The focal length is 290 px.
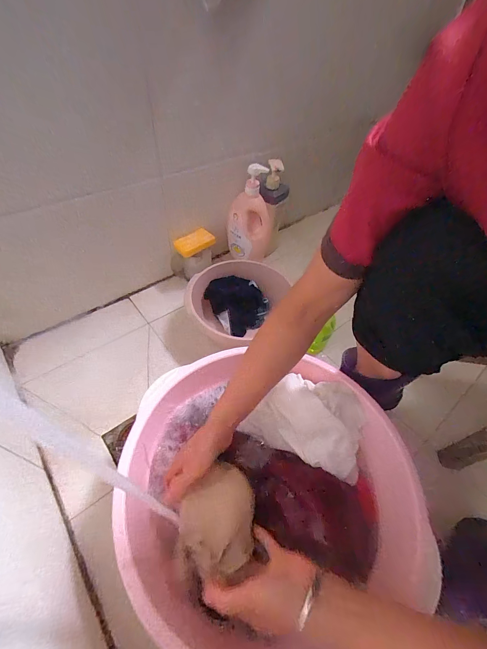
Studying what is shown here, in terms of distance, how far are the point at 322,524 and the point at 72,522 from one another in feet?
1.29

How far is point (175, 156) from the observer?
60.4 centimetres

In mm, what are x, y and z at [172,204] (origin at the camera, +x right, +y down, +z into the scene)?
(-180, -306, 732)

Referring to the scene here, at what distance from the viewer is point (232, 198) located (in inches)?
31.69

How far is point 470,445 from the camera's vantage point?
1.646ft

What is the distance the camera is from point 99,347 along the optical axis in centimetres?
66.8

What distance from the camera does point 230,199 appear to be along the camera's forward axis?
31.60 inches

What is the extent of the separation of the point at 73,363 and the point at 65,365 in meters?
0.02

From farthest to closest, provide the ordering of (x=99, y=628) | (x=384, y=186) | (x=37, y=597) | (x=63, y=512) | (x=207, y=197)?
(x=207, y=197)
(x=63, y=512)
(x=99, y=628)
(x=37, y=597)
(x=384, y=186)

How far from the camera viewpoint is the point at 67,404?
1.919 ft

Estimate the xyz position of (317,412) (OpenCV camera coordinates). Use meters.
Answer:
(0.112, 0.135, 0.438)

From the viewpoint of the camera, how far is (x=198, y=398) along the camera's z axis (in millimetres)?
499

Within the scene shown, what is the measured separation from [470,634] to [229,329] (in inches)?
23.31

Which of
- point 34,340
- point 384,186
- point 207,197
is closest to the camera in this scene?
point 384,186

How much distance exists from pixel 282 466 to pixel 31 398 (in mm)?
510

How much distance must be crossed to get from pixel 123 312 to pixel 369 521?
67.2 cm

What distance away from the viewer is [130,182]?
611 millimetres

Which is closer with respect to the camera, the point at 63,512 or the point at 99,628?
the point at 99,628

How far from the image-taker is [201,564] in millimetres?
334

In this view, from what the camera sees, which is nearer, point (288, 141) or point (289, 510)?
point (289, 510)

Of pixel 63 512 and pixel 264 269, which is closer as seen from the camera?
pixel 63 512

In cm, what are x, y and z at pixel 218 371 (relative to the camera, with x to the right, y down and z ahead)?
(-4.3, 8.1, 49.7)

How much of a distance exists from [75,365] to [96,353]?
0.05 metres
